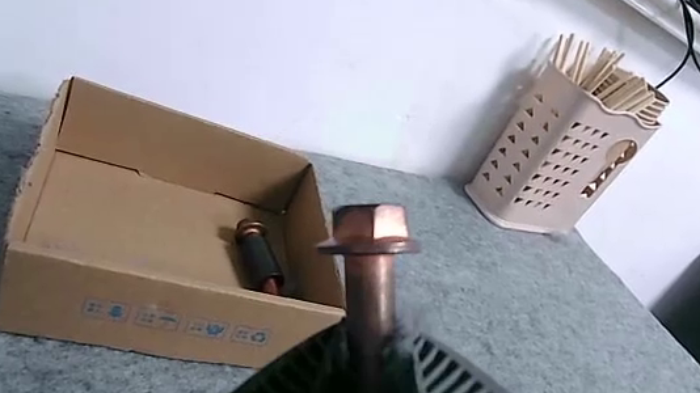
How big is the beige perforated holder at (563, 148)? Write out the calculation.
Physical size ≈ 15.4 cm
Opposite edges: (516, 229), (598, 101)
Size in pixels = √((598 − 516)² + (229 − 101)²) = 152 px
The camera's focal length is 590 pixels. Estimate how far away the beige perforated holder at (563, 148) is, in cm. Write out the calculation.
Distance from the camera = focal length × physical size / size in pixels = 590 × 15.4 / 152 = 59.8 cm
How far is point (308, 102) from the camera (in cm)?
50.1
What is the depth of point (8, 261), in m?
0.234
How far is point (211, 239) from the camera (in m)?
0.373
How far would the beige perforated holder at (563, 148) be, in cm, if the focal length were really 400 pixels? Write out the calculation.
Distance from the camera = focal length × physical size / size in pixels = 400 × 15.4 / 152 = 40.5 cm
